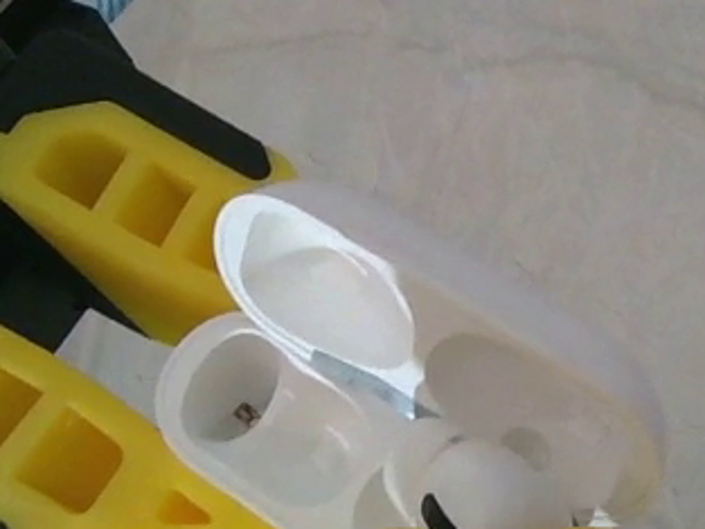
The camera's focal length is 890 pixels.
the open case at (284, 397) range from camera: 11.6 centimeters
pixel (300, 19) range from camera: 55.5 centimeters
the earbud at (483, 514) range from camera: 9.4 centimeters
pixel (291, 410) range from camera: 11.5 centimeters
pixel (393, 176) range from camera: 47.4 centimeters
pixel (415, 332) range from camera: 10.1 centimeters
